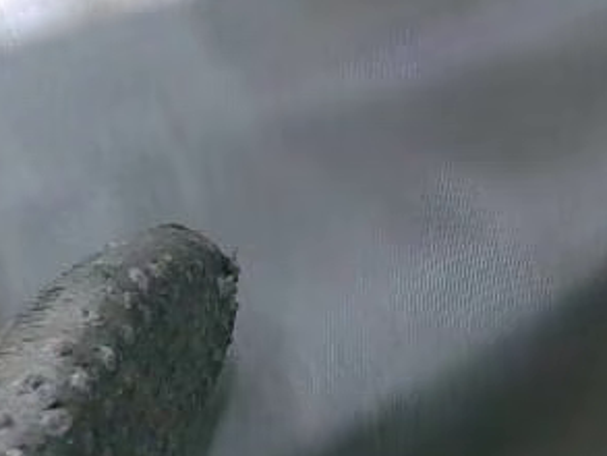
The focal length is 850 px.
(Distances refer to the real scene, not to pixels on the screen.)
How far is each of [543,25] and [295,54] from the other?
61 mm

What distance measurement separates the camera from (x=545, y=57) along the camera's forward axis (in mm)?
186

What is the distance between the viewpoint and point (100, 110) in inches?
6.83

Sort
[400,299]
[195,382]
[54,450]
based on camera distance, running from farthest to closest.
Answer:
[400,299], [195,382], [54,450]

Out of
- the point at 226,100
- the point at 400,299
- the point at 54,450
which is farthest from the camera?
the point at 226,100

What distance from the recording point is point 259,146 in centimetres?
16.8

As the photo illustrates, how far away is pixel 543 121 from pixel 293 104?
54 mm

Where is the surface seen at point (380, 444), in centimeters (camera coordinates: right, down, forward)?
(1.2, 3.2, 12.5)

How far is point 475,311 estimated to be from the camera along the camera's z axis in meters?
0.143

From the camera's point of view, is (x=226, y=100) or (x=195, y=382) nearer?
(x=195, y=382)

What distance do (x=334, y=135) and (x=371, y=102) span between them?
0.013m

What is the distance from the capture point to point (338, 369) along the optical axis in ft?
0.432

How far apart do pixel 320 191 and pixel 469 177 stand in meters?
0.030

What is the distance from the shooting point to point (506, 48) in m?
0.188

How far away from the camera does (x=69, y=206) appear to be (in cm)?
15.6

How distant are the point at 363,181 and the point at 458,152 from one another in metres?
0.022

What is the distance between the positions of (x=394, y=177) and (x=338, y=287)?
30 mm

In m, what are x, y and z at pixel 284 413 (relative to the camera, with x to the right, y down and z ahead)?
(-0.002, 0.027, 0.125)

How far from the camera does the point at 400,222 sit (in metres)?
0.155

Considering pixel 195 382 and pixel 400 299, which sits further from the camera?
pixel 400 299

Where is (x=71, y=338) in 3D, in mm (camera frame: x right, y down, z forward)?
(-19, 9, 73)

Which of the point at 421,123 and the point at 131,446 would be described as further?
the point at 421,123

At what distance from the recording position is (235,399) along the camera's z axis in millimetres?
126
